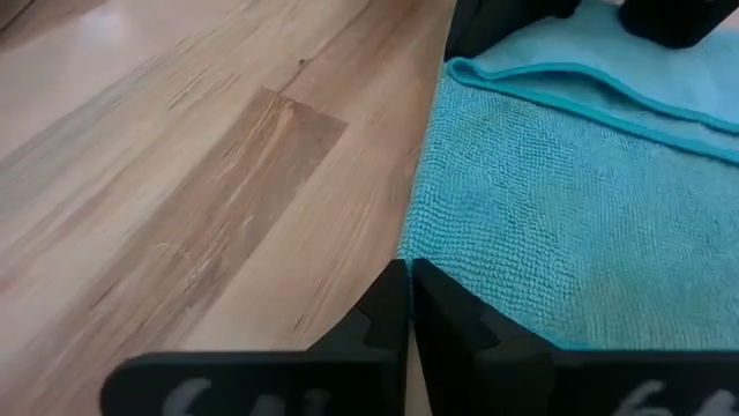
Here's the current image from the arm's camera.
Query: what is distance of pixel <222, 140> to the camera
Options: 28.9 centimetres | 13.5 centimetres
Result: 13.5 centimetres
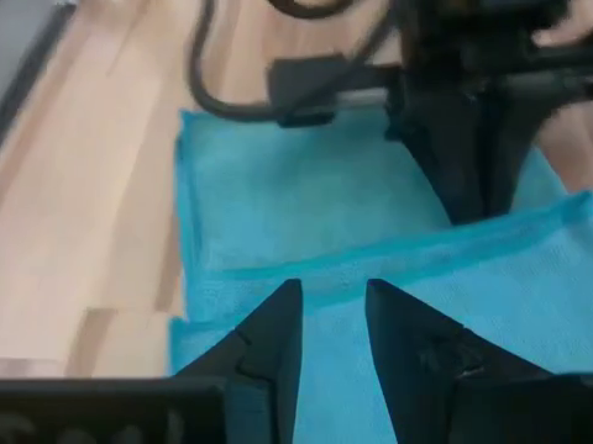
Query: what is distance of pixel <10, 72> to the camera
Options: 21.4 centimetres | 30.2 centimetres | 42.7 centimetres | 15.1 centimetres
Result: 30.2 centimetres
